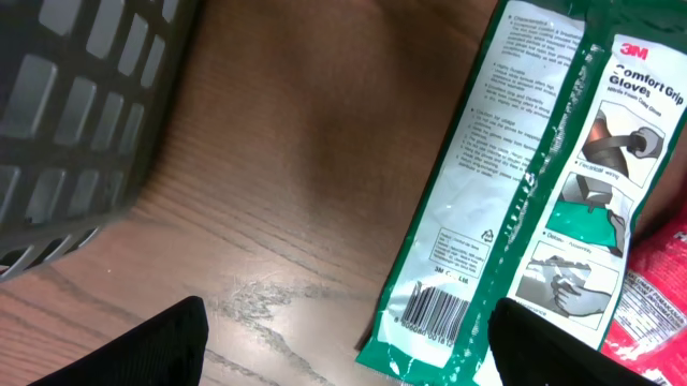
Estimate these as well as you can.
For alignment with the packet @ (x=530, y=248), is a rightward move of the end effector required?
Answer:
yes
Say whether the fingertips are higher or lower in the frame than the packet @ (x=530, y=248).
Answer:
lower
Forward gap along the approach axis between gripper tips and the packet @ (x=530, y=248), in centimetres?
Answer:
10.8
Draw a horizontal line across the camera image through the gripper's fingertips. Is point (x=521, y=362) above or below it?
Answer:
below
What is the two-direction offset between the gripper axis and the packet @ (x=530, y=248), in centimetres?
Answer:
right: 11.5, down: 5.3
